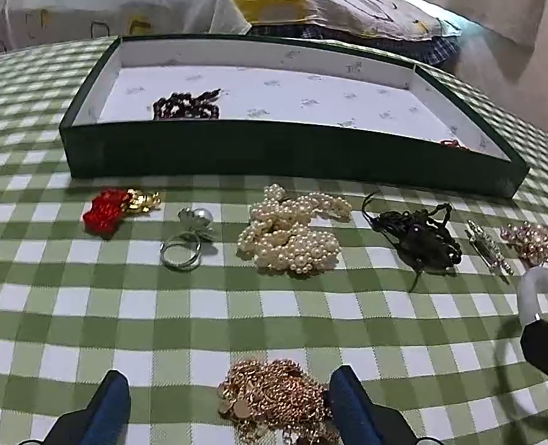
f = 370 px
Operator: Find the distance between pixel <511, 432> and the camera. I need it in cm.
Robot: ~11.9 cm
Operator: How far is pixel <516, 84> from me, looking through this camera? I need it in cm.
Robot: ~140.3 cm
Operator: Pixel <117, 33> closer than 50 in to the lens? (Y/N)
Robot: Y
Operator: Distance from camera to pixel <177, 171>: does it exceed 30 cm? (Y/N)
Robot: N
